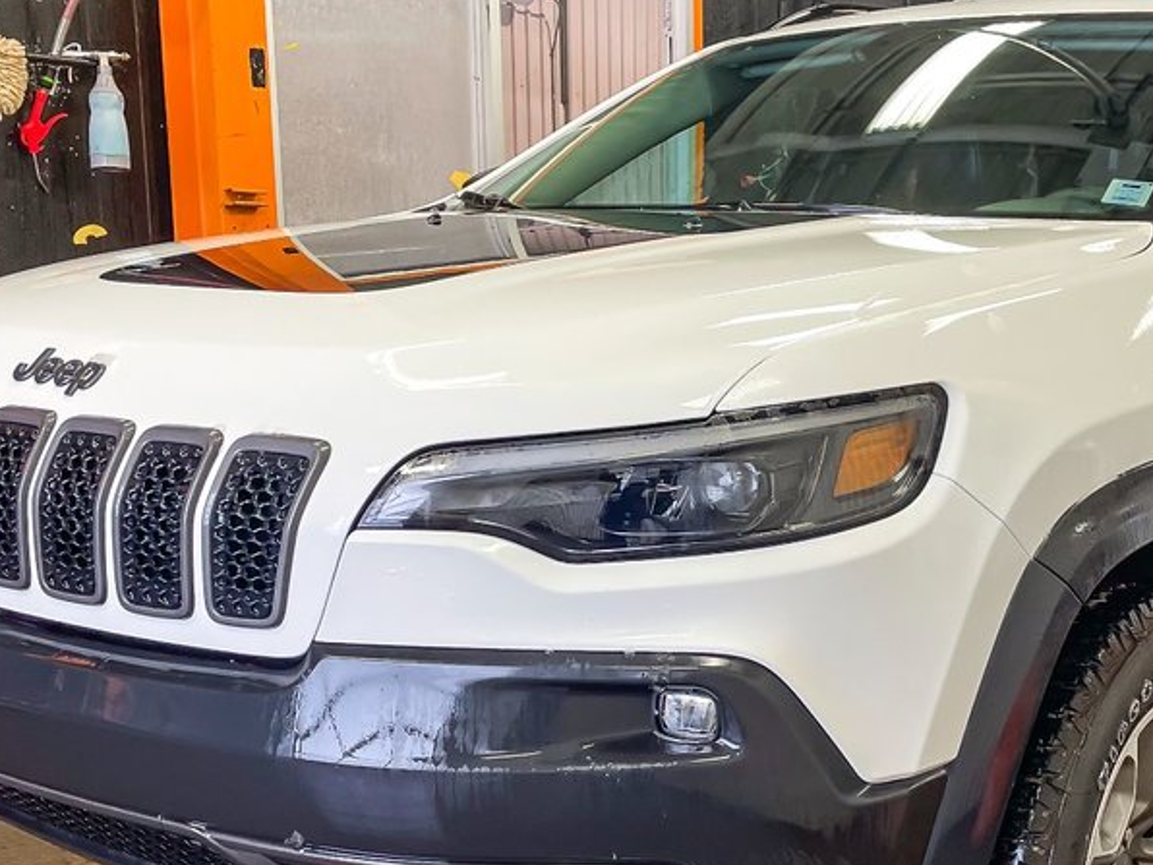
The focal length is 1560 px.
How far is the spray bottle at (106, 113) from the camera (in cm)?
398.0
